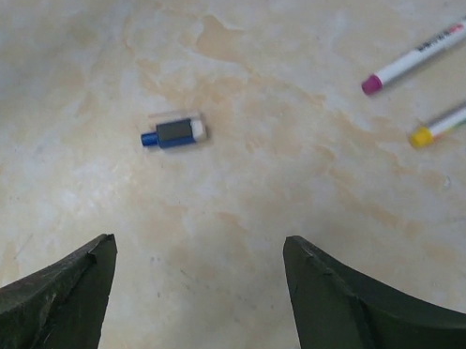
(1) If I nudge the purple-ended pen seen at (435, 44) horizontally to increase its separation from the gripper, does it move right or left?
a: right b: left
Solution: a
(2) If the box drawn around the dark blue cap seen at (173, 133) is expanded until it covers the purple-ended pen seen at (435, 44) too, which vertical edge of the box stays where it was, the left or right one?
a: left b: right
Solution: a
